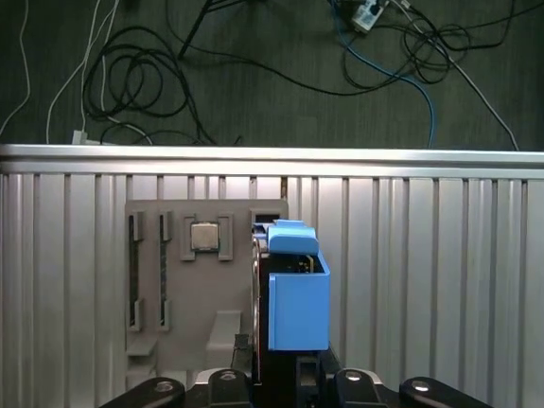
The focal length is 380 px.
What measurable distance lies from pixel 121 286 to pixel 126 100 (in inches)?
40.01

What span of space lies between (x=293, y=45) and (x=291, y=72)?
9.5cm

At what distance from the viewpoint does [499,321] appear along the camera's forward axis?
1.630ft

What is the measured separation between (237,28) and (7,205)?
3.546 ft

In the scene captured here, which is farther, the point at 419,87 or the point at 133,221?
the point at 419,87

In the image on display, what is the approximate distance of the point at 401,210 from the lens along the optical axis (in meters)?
0.49

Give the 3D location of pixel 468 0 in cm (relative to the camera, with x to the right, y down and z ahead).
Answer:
(70.5, -72.9, 135.4)

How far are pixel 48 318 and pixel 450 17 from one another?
1519 millimetres

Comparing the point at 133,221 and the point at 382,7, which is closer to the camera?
the point at 133,221

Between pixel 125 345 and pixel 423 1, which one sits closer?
pixel 125 345

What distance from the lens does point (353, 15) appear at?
4.334ft

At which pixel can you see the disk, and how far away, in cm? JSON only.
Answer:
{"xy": [296, 300], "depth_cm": 11.8}

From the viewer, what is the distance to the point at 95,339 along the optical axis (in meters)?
0.47

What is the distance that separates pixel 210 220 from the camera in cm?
46.7

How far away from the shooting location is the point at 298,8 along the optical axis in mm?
1334

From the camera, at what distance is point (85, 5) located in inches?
51.86

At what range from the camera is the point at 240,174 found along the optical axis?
484 millimetres

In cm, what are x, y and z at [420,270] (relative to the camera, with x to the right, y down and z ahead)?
(19.5, 8.7, 49.3)
